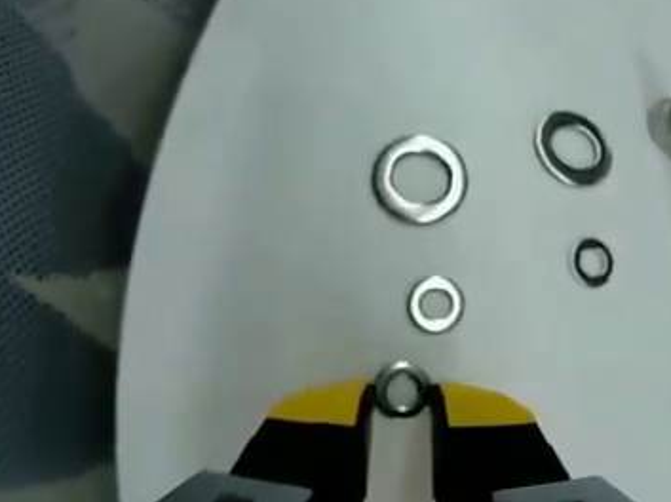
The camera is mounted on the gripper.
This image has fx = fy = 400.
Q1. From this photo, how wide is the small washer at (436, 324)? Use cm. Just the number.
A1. 1.9

